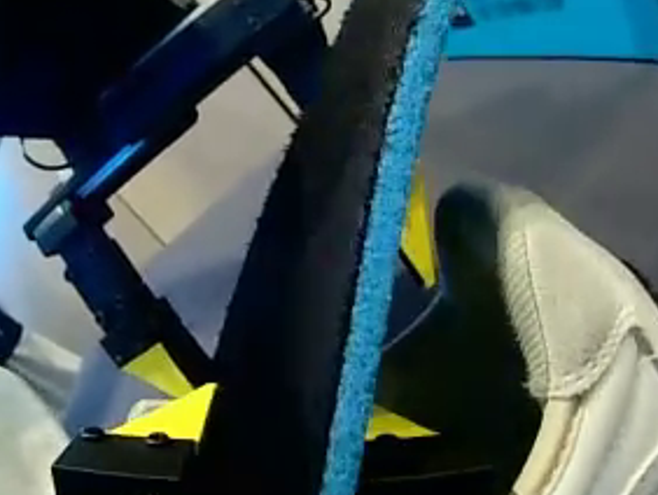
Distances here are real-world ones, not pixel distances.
Please estimate how far the point at column 542, row 486 lies from the point at column 582, row 87. A rough figure will do. Reply in plain English.
=> I'd say 0.33 meters.
What's the depth of the point at column 582, row 87 in this frame? A rough figure will do. Reply in plain English.
=> I'd say 0.32 meters.
Can you see whether the point at column 61, row 405 or the point at column 176, row 379 is farther from the camera? Reply in plain English.
=> The point at column 61, row 405 is more distant.
